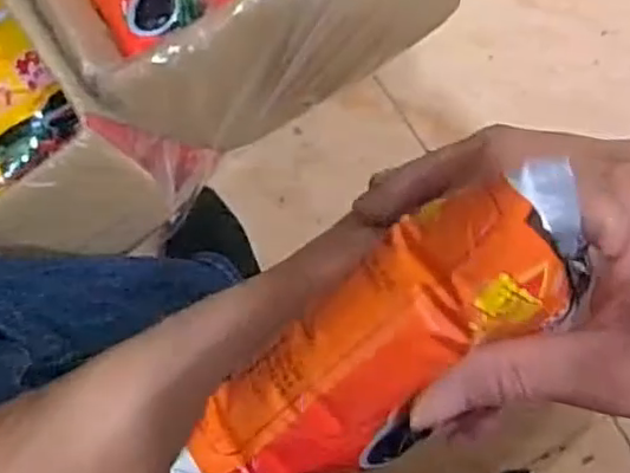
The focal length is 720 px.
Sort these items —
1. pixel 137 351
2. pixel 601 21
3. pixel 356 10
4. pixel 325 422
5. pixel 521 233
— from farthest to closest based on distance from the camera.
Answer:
pixel 601 21, pixel 356 10, pixel 137 351, pixel 325 422, pixel 521 233

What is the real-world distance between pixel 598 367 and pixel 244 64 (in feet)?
1.055

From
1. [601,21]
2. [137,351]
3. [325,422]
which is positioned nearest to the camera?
[325,422]

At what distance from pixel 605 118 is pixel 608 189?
64.8 centimetres

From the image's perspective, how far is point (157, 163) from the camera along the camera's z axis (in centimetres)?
55.5

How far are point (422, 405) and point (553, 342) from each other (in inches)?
1.76

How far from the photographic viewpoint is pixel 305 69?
1.613 feet

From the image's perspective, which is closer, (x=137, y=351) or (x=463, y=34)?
(x=137, y=351)

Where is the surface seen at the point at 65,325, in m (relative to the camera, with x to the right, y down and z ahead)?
(-0.150, 0.055, 0.445)

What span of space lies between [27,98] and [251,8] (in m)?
0.175

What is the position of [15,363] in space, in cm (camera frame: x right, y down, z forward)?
(-15.4, 6.7, 38.3)

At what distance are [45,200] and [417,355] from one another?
1.149 ft

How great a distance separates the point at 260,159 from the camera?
0.830 meters

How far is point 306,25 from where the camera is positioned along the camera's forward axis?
45.6 cm

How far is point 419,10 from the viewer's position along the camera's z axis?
1.617 feet

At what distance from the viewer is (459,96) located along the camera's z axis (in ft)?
2.671

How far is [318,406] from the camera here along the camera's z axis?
0.203m

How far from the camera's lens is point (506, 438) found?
0.804 meters

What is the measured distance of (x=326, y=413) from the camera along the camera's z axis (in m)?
0.203

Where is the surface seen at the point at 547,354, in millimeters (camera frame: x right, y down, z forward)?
(72, 36, 215)

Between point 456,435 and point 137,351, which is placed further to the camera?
point 456,435

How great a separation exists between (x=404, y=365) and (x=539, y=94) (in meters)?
0.672

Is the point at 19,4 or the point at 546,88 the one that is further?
the point at 546,88
